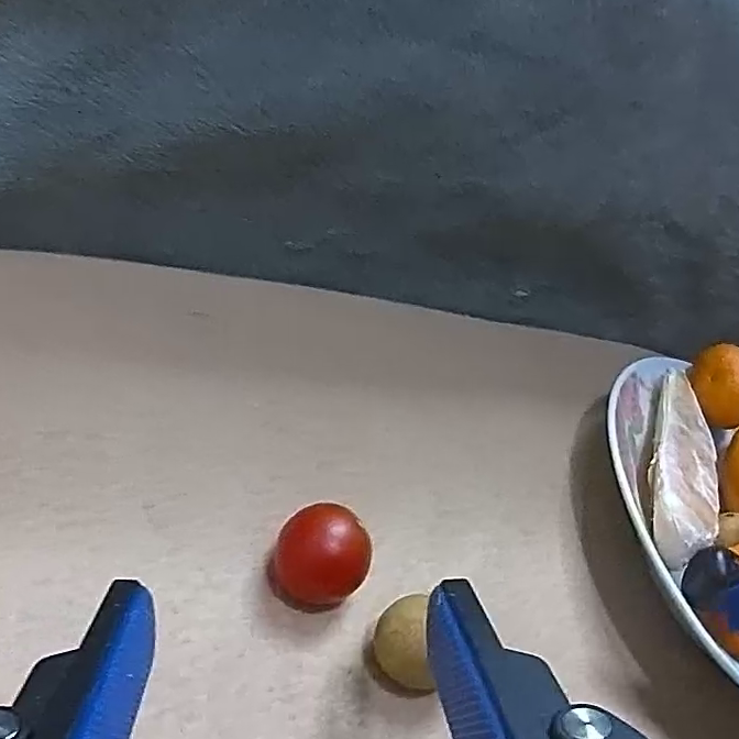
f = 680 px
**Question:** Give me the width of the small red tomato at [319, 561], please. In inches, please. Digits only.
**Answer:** 0.9

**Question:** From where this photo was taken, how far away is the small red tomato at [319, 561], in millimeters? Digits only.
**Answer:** 158

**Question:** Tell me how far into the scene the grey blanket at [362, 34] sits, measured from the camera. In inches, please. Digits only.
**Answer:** 6.9

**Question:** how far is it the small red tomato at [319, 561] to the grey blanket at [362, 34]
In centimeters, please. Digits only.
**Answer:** 14.9

